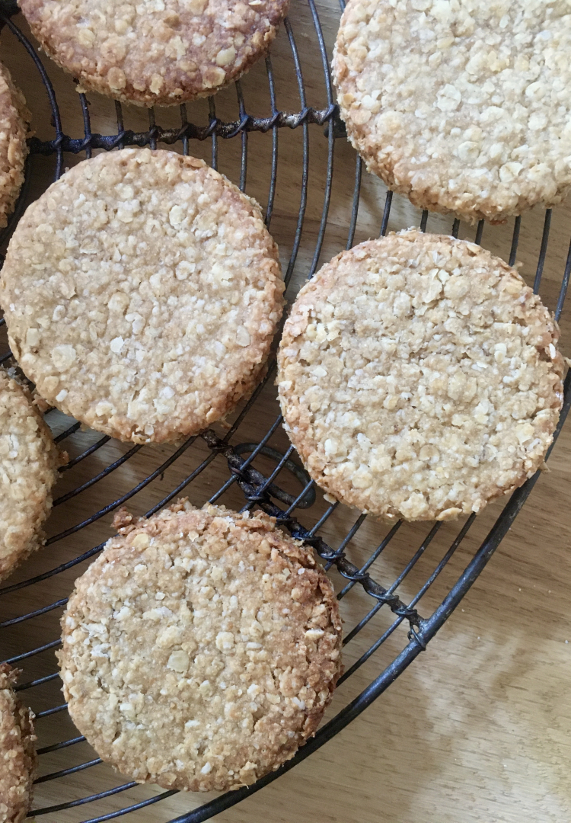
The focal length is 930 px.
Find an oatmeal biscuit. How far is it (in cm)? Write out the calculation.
Pixel: (199, 648)
Endpoints: (130, 774), (271, 520)
Size in pixels = sqrt((271 - 130)^2 + (774 - 520)^2) = 291 px
Actual size ≈ 7.0 cm
Depth = focal length * actual size / size in pixels = 930 * 7.0 / 291 = 22.4 cm
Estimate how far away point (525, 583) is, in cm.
25.9
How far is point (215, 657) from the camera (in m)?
0.22
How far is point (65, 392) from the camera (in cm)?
22.7
